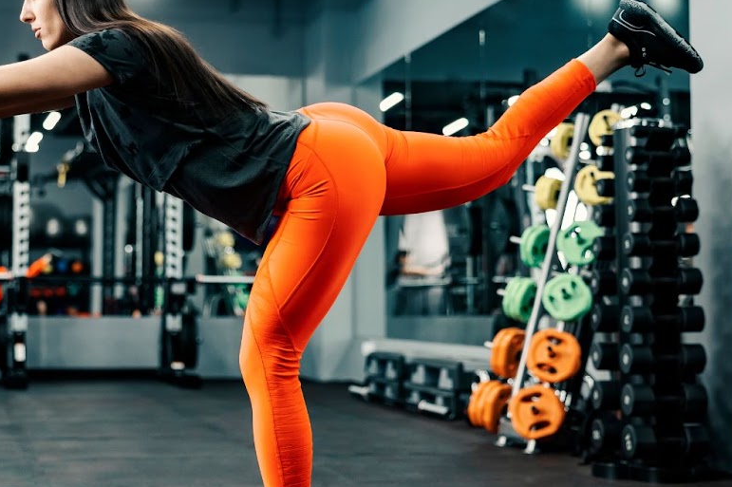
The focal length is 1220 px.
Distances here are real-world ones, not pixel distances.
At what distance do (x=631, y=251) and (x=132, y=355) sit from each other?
6281mm

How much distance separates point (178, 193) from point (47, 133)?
391 inches

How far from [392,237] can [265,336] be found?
673 cm

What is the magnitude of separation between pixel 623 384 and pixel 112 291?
22.9 feet

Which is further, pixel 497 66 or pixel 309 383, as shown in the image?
pixel 309 383

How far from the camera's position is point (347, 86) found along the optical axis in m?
9.79

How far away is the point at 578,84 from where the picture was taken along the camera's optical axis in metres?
2.40

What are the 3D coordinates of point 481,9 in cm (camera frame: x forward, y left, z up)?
(708, -67, 135)

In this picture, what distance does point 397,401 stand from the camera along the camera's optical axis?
7212 mm

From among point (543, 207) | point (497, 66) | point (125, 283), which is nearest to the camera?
point (543, 207)

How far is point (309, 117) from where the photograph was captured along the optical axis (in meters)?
2.29

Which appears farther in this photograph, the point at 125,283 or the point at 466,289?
the point at 125,283

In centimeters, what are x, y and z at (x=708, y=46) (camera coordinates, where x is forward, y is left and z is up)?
(470, -129, 74)

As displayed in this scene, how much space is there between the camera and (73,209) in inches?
455

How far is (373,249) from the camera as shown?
935 centimetres

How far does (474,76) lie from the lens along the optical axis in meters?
7.20

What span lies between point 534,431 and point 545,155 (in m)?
1.57

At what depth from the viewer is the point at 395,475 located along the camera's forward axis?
171 inches

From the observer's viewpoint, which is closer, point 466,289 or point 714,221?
point 714,221

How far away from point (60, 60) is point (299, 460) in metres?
0.83

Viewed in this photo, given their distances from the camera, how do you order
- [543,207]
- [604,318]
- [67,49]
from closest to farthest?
[67,49] < [604,318] < [543,207]

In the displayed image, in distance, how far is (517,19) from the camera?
6647 millimetres

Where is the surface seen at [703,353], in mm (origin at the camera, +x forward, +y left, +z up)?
(4417, -1181, -384)
